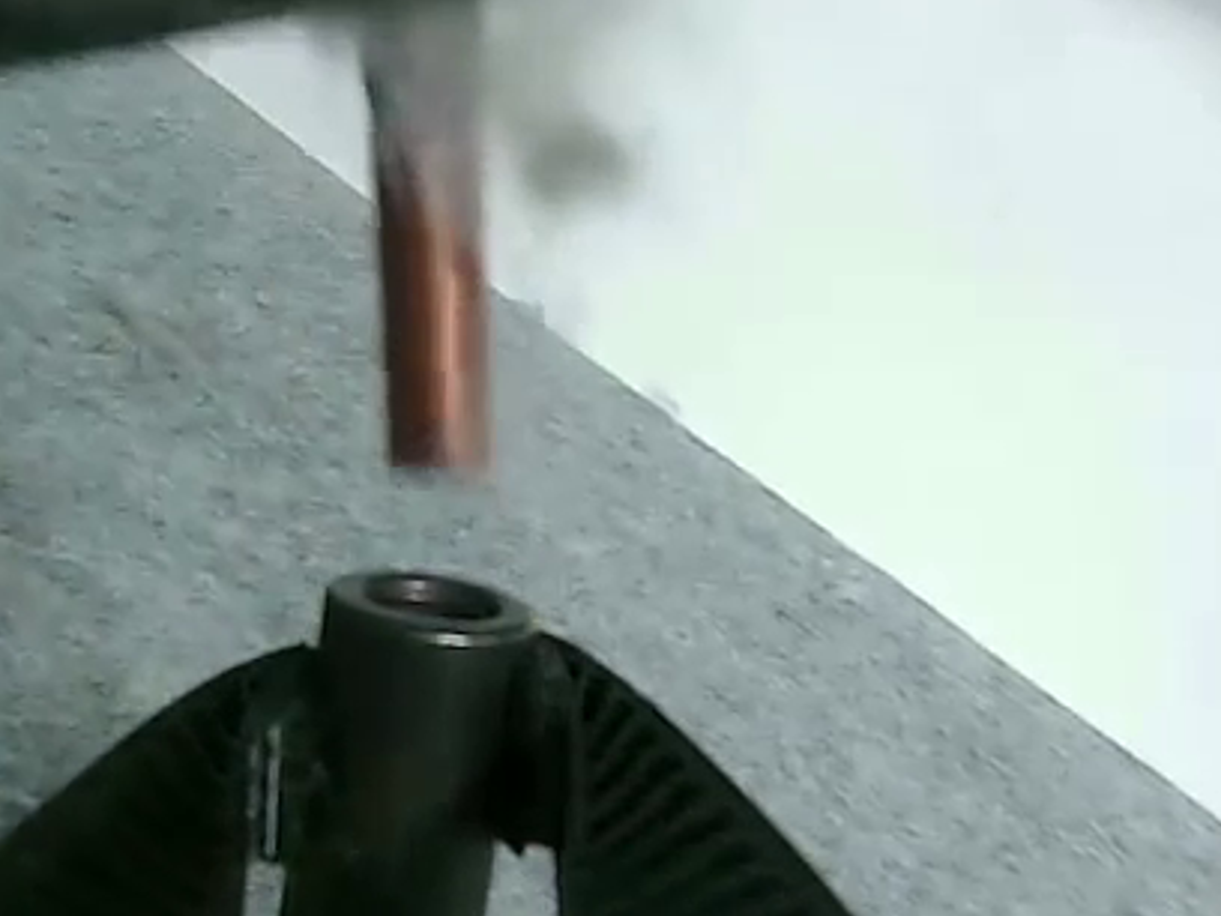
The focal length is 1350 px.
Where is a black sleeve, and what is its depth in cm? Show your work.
Position in the image: (396, 794)
Opposite edges: (265, 773), (492, 812)
Apparent span = √((492 − 265)² + (812 − 773)²) = 230 px
Physical span ≈ 2.1 cm
Depth = focal length × physical span / apparent span = 1350 × 2.1 / 230 = 12.3 cm
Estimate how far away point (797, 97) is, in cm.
44.8
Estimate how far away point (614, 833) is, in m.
0.10
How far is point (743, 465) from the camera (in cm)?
48.8
